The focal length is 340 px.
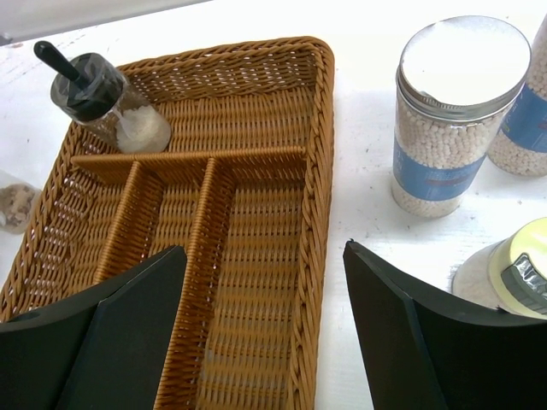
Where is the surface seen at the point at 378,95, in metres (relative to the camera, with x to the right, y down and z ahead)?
(0.107, -0.117, 0.346)

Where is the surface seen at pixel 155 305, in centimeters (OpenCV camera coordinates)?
(-4.0, 3.3, 11.2)

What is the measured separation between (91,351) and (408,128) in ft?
0.60

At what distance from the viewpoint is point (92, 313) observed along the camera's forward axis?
0.08 metres

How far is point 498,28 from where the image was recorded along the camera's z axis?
16.3 centimetres

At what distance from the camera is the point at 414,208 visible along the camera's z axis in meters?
0.27

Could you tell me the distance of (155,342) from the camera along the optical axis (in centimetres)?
11.2

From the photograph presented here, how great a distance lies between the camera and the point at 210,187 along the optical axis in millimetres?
294

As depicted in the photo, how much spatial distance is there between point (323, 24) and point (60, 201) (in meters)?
0.36

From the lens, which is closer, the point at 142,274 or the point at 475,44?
the point at 142,274

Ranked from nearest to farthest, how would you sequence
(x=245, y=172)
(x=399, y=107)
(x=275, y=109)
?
(x=399, y=107) < (x=245, y=172) < (x=275, y=109)

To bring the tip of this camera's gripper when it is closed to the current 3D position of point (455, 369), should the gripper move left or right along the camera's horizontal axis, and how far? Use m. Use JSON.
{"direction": "right", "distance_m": 0.036}

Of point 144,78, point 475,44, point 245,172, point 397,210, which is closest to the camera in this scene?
point 475,44

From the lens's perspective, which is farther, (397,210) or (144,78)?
(144,78)

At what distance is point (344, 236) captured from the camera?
29.9cm

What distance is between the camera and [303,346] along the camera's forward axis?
217 mm

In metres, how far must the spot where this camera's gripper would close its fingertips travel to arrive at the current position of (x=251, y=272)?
0.16

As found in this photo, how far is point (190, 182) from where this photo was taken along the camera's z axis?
35.4 cm

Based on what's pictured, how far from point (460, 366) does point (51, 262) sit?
0.39m

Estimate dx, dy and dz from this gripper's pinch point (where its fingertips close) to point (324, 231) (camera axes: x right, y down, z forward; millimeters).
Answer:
(44, -1, 119)

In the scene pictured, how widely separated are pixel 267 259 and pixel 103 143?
25.2 centimetres

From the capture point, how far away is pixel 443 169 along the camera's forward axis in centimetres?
20.7

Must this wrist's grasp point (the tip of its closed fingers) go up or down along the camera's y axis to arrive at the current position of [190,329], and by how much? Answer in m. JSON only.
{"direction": "down", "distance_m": 0.077}

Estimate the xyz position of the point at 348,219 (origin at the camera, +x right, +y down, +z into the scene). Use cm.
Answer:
(6.6, 1.0, 30.4)

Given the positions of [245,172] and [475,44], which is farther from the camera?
[245,172]

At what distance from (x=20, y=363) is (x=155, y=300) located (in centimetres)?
5.8

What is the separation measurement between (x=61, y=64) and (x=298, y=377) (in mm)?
316
